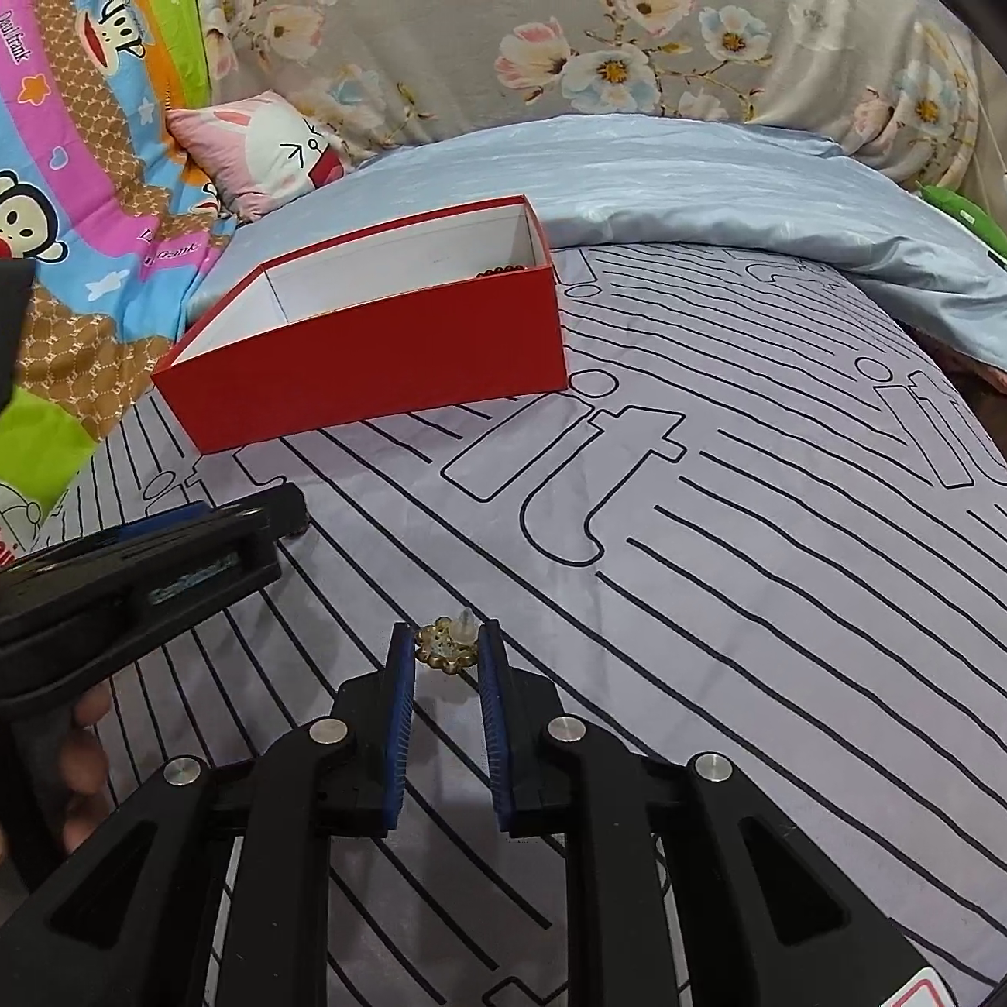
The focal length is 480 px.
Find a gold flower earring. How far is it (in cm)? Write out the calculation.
Pixel: (445, 651)
Edges: (436, 620), (461, 669)
Span in the image = sqrt((461 - 436)**2 + (669 - 620)**2) = 55 px
Real span ~ 1.6 cm
Distance = focal length * real span / span in the image = 480 * 1.6 / 55 = 14.0 cm
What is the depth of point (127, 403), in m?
0.43
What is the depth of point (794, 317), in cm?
22.8
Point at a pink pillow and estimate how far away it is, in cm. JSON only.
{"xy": [274, 156], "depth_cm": 73.1}
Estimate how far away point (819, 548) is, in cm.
13.6
